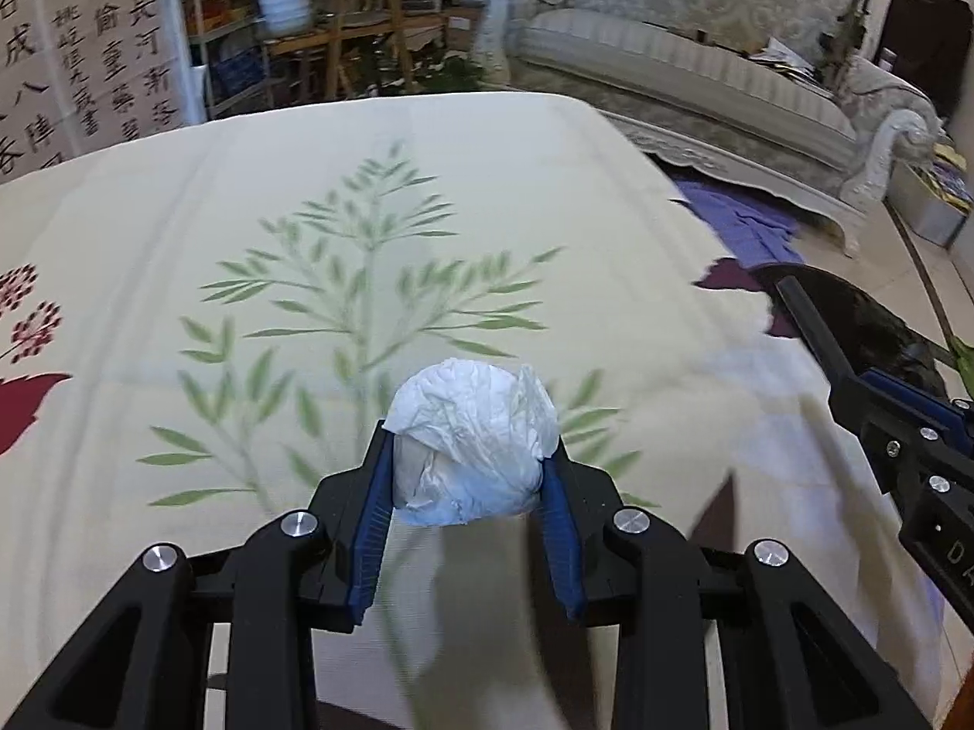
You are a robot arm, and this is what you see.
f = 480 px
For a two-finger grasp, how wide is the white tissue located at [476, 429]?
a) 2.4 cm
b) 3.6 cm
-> b
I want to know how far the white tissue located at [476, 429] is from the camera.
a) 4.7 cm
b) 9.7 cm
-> b
